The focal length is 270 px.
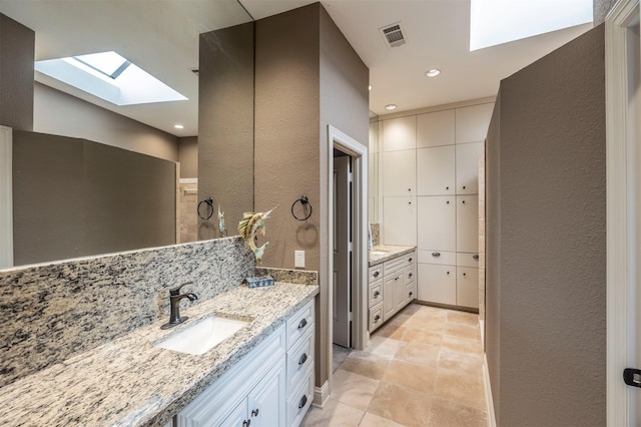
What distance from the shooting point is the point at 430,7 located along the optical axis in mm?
2080

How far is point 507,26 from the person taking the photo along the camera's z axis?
8.38 feet

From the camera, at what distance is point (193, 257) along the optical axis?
1.55 meters

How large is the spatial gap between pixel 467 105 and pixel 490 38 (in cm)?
137

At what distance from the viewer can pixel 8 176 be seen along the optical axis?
2.79 feet

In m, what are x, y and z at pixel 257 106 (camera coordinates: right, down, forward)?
(-0.50, -0.86, 2.13)

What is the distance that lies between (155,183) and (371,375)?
2.31m

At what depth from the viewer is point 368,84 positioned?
2930mm

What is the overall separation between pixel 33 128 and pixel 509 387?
237 cm

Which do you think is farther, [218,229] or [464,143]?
[464,143]

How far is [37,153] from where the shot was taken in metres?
0.92

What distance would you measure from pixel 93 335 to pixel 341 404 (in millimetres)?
1742

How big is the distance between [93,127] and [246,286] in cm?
128

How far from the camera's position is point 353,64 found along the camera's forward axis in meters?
2.57

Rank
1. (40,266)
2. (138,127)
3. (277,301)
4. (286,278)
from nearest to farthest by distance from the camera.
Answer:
(40,266), (138,127), (277,301), (286,278)

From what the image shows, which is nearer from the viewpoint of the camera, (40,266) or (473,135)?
(40,266)

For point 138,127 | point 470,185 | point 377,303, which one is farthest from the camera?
point 470,185

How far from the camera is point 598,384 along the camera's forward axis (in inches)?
38.1

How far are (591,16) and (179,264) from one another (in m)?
3.82

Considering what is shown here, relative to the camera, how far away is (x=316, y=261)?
1957mm

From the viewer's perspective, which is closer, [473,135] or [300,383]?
[300,383]

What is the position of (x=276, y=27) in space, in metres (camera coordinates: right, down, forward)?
(-0.34, -1.46, 2.08)

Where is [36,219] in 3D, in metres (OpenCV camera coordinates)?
(-0.98, 0.02, 0.91)
